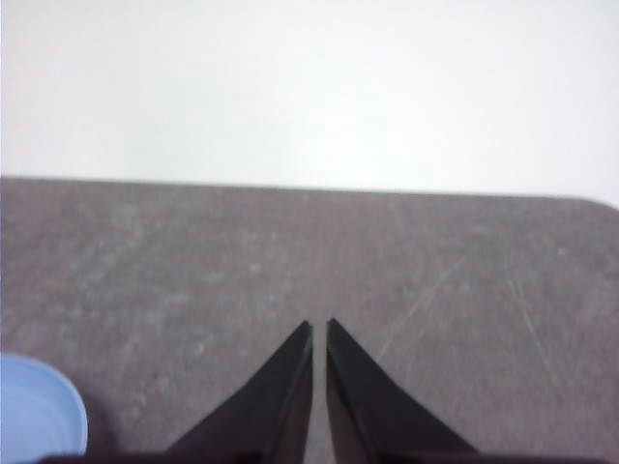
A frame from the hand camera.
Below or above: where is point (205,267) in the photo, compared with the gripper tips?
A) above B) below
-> A) above
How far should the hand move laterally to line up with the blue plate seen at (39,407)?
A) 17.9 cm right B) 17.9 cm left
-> B) 17.9 cm left
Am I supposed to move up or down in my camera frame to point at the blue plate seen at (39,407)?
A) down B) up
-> A) down
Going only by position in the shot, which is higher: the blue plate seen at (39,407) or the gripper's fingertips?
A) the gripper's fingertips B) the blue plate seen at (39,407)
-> A) the gripper's fingertips
